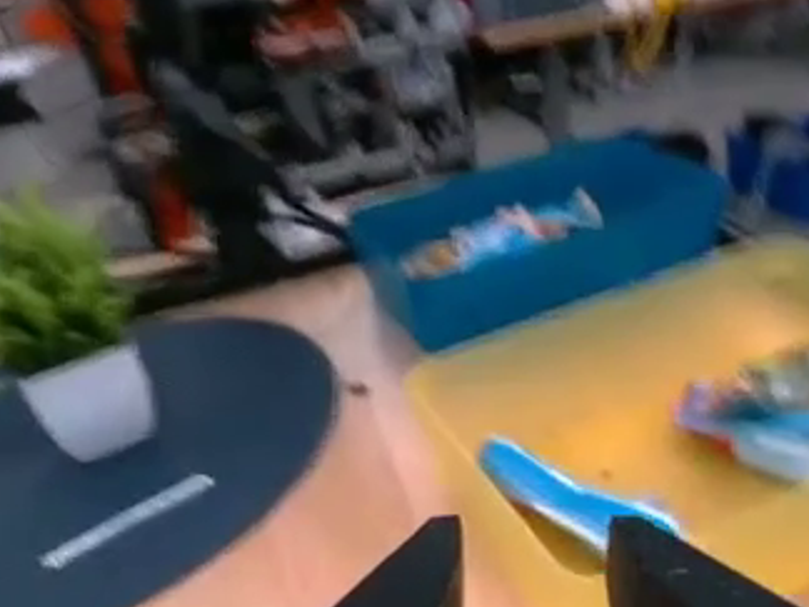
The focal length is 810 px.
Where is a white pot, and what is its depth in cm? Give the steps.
Pixel: (91, 395)
Opposite edges: (44, 424), (150, 388)
Size in the image = √((150 − 44)² + (424 − 388)²) = 112 px
Physical size ≈ 6.4 cm
Depth = focal length × physical size / size in the image = 810 × 6.4 / 112 = 46.3 cm
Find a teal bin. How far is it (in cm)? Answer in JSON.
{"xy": [667, 208], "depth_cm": 55.1}
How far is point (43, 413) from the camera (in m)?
0.478
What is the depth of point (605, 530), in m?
0.354
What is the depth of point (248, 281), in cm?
70.9
